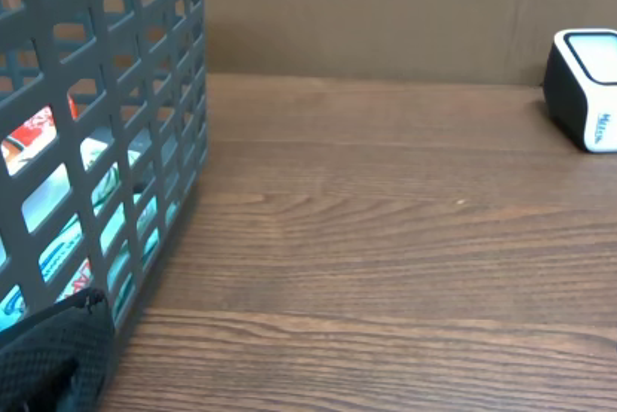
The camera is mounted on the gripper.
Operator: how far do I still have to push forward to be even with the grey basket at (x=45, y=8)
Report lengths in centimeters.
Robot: 8.5 centimeters
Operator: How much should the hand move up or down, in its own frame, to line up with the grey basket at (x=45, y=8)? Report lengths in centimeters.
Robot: 4.5 centimeters up
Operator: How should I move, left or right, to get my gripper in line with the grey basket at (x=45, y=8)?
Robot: Left
